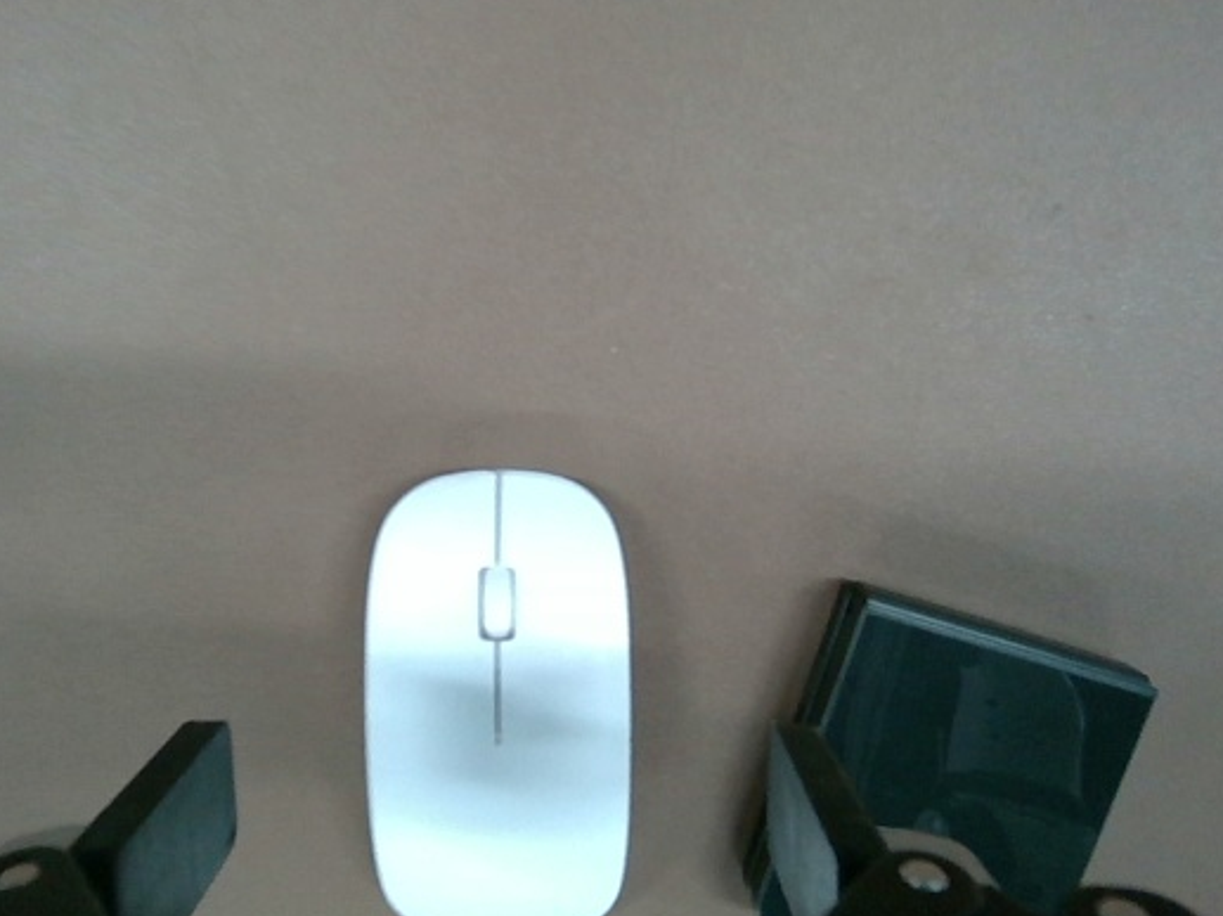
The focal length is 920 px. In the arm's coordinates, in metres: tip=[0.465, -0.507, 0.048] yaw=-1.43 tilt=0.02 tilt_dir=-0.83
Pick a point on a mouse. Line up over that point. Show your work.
Mouse: at (497, 626)
Where the gripper would land: (509, 742)
Gap right in the image ≈ -0.002 m
Gap up in the image ≈ 0.023 m
Image right, in the arm's axes = (cos(yaw), sin(yaw)) = (cos(-1.43), sin(-1.43)) = (0.140, -0.990)
Image up, in the arm's axes = (-sin(yaw), cos(yaw)) = (0.990, 0.140)
Move = gap right × image right + gap up × image up = -0.002 × (0.140, -0.990) + 0.023 × (0.990, 0.140) = (0.022, 0.005) m
Goal = tip + move = (0.465, -0.507) + (0.022, 0.005) = (0.487, -0.502) m
Distance to move = √(0.022² + 0.005²) = 0.023 m
Already lined up (within 0.02 m)? 0.023 ≥ 0.02, so no
